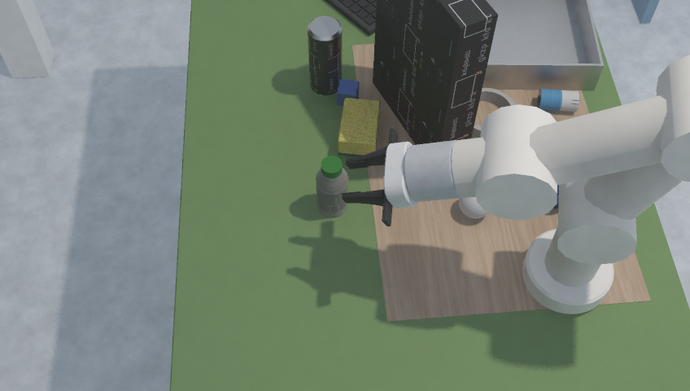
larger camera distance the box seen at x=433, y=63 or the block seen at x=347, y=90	the block
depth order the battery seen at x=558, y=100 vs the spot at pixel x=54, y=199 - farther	the spot at pixel x=54, y=199
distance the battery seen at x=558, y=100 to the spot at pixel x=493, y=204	0.42 m
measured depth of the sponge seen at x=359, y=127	1.25 m
